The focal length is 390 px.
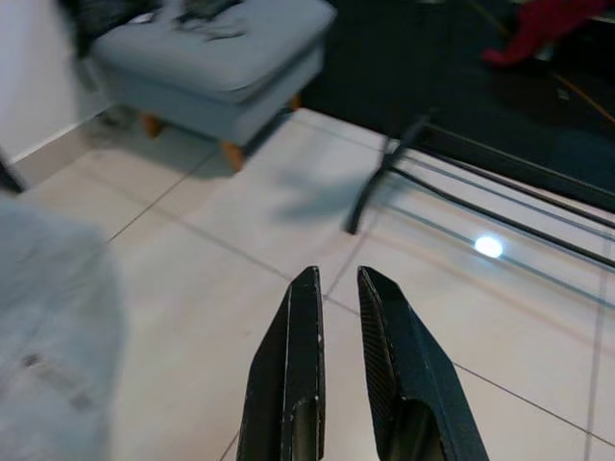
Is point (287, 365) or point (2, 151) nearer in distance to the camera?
point (287, 365)

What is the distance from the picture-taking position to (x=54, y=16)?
0.943 meters

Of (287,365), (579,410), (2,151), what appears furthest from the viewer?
(2,151)

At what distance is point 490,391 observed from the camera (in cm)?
76.4

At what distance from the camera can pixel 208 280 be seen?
89.8 centimetres

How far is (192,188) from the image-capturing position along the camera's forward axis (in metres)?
1.079

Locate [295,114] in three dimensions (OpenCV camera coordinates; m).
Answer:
(-0.043, -0.377, 1.313)

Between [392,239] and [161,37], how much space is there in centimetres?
72.9

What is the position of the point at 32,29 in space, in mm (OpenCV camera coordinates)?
(-647, -463, 913)

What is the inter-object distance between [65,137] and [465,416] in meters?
1.276

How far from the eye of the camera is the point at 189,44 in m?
0.885

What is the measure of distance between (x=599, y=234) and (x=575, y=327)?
312mm

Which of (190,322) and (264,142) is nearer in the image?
(190,322)

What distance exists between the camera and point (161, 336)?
2.697 feet

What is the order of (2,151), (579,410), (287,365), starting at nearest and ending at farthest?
(287,365)
(579,410)
(2,151)

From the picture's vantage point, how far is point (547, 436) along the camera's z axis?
0.717m

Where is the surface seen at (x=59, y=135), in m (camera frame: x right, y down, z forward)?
(-0.688, -0.251, 1.071)

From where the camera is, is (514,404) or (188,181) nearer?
(514,404)

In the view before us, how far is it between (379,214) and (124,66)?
725 millimetres

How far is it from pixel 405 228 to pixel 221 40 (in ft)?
2.089

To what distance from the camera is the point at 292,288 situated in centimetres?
9.0

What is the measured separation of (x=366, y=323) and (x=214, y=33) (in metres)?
0.968

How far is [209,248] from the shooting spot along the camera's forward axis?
953 millimetres
